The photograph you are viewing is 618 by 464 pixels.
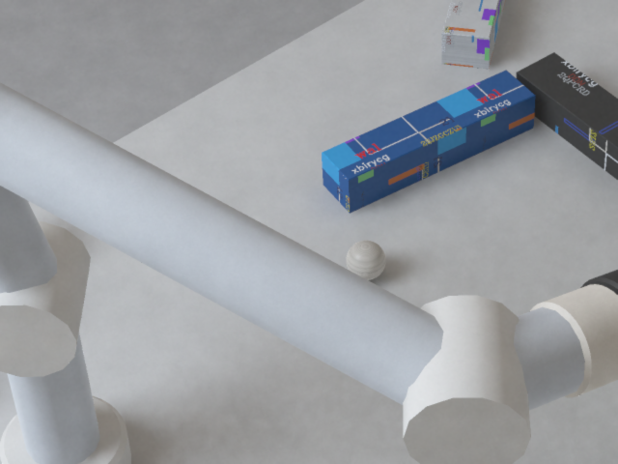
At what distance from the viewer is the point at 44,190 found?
107.0 cm

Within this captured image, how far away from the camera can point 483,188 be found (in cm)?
156.5

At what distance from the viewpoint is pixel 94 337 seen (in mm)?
1460

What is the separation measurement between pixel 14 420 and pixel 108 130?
1377 millimetres

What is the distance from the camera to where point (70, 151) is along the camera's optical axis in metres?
1.067

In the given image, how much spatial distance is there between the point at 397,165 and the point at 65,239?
1.314ft

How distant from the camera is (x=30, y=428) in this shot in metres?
1.296

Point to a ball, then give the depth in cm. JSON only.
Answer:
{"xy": [366, 259], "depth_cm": 146.9}

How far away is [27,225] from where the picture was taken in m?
1.174

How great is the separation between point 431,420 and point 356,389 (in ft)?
1.270

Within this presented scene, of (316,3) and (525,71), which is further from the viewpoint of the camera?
(316,3)

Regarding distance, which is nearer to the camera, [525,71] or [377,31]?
[525,71]

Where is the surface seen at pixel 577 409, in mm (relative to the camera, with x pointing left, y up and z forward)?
(-208, -137, 1382)

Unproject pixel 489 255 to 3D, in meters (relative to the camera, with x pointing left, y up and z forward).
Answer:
(-0.152, -0.020, 1.506)

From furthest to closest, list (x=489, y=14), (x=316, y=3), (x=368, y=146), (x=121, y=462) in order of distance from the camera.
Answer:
(x=316, y=3) > (x=489, y=14) > (x=368, y=146) > (x=121, y=462)

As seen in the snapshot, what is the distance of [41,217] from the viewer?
156.5cm

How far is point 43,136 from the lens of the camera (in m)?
1.069

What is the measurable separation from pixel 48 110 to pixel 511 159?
606 mm
